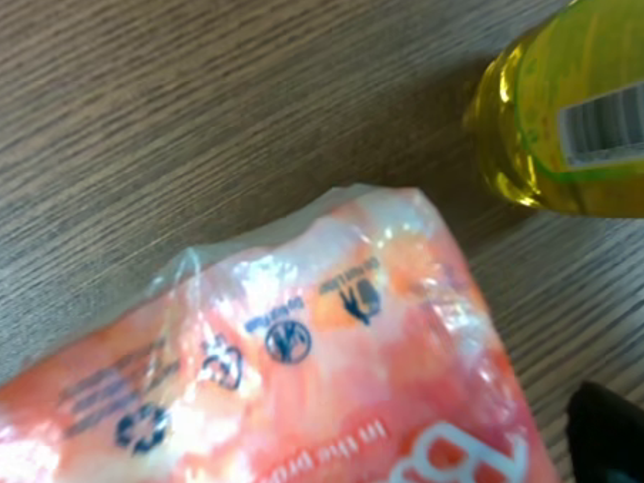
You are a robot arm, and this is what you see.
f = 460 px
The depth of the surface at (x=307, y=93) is 15.5 cm.
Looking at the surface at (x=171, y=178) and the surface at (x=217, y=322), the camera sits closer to the surface at (x=217, y=322).
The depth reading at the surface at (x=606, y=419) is 7.5 cm.
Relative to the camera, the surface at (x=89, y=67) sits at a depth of 14.5 cm.
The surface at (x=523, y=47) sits 14.1 cm from the camera.
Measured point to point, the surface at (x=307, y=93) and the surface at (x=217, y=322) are 12.4 cm apart.
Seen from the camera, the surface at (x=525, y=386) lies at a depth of 17.3 cm.
